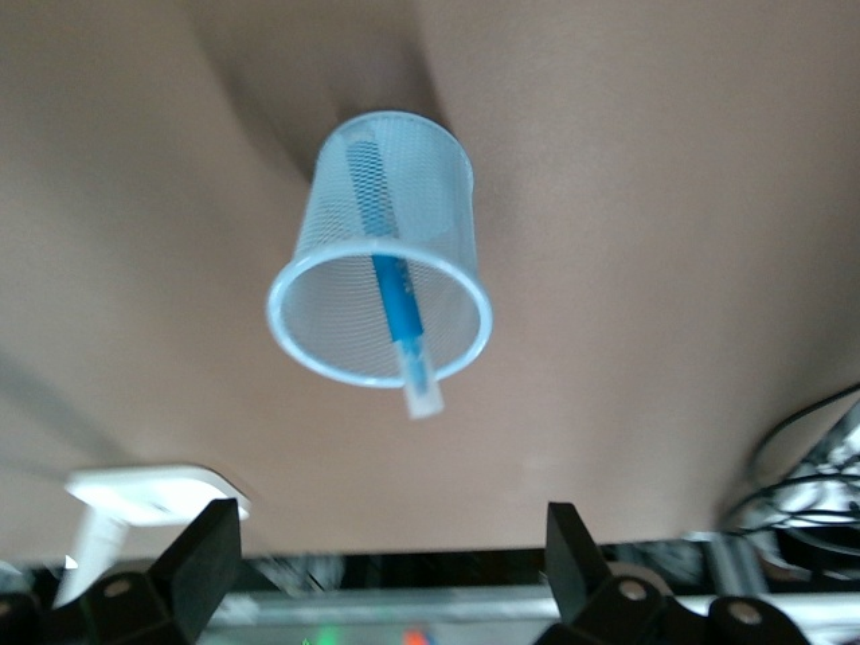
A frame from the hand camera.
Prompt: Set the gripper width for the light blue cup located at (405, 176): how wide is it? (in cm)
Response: It measures about 7.6 cm.

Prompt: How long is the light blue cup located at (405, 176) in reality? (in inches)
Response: About 5.0 in, I think.

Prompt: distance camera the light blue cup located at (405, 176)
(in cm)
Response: I'd say 20.8 cm.

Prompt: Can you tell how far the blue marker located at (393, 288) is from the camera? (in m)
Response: Looks like 0.227 m.

